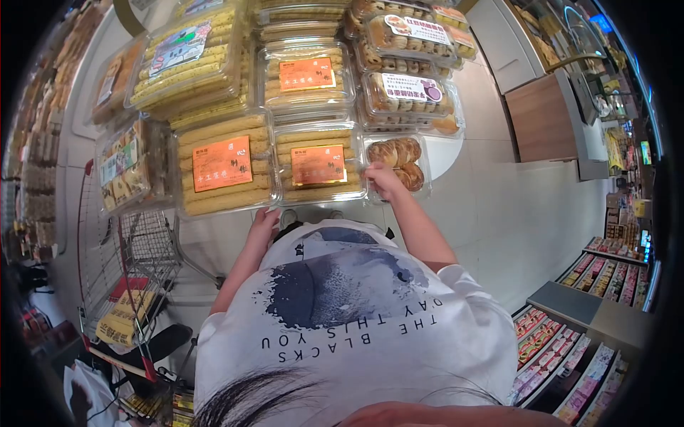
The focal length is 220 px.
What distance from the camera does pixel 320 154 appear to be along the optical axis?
514 mm

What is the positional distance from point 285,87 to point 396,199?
0.364 metres

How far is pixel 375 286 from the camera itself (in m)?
0.223

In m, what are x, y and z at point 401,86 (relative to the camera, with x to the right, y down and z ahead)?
(0.142, -0.270, 0.403)

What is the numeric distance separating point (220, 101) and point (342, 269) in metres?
0.396

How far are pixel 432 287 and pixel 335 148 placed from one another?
394mm

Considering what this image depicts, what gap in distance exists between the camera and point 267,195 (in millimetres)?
398

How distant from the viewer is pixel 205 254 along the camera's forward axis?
48.65 inches

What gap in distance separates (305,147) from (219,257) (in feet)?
3.502

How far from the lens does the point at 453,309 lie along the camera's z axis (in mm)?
193

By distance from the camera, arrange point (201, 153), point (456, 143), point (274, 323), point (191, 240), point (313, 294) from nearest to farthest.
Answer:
1. point (274, 323)
2. point (313, 294)
3. point (201, 153)
4. point (456, 143)
5. point (191, 240)

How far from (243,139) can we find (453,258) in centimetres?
47.2

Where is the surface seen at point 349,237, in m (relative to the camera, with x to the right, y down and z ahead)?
(0.025, 0.046, 0.371)

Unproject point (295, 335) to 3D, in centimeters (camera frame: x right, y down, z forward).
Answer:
(-4.0, 12.6, 19.3)

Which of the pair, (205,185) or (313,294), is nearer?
(313,294)

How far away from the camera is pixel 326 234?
14.15 inches

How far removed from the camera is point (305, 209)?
1311 millimetres

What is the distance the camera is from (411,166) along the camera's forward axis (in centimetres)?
65.6

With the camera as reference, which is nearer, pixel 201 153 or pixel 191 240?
pixel 201 153

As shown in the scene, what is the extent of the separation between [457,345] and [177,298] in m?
1.731

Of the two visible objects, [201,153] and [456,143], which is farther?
[456,143]

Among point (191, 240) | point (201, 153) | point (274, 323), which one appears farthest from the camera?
point (191, 240)

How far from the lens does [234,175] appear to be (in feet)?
1.227
